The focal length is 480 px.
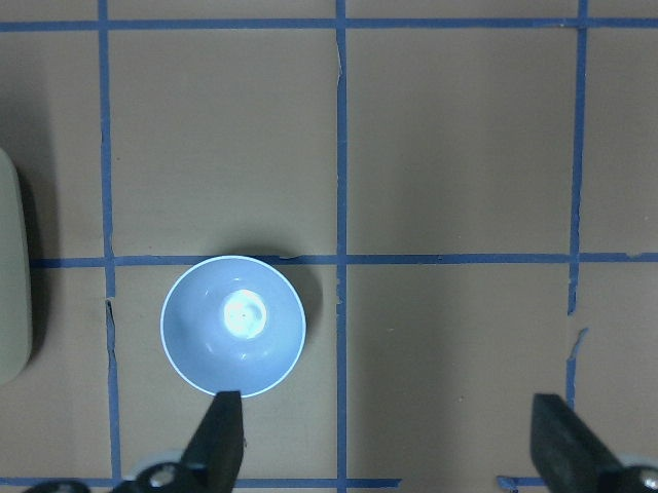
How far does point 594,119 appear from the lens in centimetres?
49.1

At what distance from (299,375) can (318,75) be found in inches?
12.48

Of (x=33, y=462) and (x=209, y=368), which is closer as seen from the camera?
(x=209, y=368)

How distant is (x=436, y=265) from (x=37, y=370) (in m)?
0.443

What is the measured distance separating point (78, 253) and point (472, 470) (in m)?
0.482

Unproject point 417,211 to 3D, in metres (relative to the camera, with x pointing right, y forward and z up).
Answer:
(0.090, 0.499, 0.039)

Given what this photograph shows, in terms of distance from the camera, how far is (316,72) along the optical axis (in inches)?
19.38

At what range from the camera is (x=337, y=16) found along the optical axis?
19.24 inches

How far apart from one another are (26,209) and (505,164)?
0.506 m

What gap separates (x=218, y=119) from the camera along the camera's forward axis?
0.496 meters

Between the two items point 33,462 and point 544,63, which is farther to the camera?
point 33,462

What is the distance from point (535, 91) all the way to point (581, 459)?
1.501 feet

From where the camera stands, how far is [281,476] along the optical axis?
518 millimetres

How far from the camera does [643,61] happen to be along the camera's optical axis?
487 mm

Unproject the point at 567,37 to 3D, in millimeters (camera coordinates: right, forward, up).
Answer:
(241, 487, 216)

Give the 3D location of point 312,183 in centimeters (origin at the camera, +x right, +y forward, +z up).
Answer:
(-2.1, 49.9, 6.8)

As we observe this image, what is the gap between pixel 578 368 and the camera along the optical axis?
19.93 inches

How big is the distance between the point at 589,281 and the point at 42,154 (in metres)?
0.590

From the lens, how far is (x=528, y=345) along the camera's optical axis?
19.90 inches

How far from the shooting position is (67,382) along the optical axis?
0.515 metres
